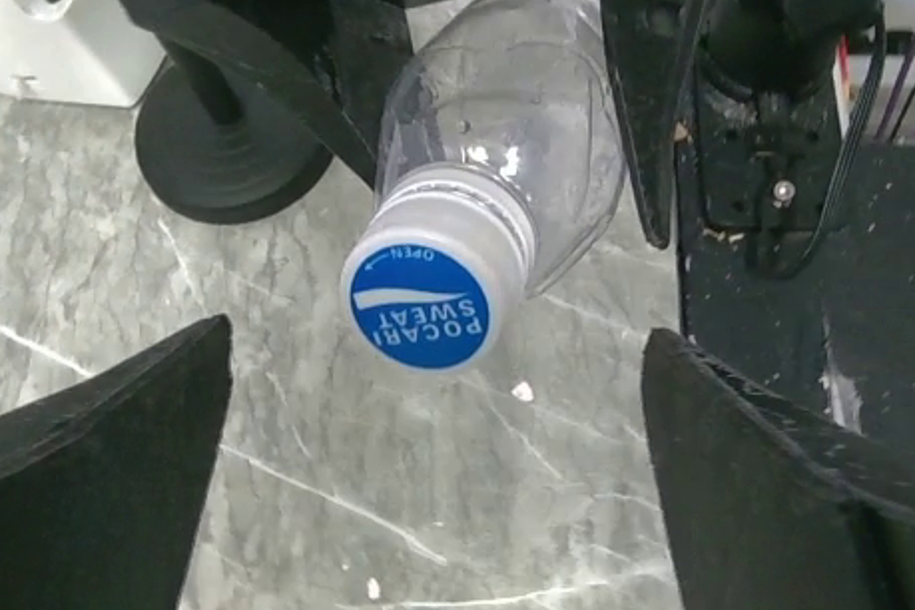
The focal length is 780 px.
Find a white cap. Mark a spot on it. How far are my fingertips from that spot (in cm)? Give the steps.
Where the fingertips would meet: at (436, 345), depth ≈ 14.9 cm
White cap: at (437, 272), depth ≈ 12.9 cm
Ahead = object depth - fingertip depth = 12.9 - 14.9 = -2.0 cm
Right of the fingertips ≈ 0.1 cm
Down from the fingertips ≈ -1.4 cm
Straight-line distance = sqrt(ahead^2 + right^2 + down^2) = sqrt((-2.0)^2 + 0.1^2 + (-1.4)^2) = 2.4 cm
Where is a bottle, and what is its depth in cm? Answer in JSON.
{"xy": [499, 158], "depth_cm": 15.9}
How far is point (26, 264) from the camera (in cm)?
40.2
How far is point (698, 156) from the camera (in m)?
0.39
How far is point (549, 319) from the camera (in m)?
0.37
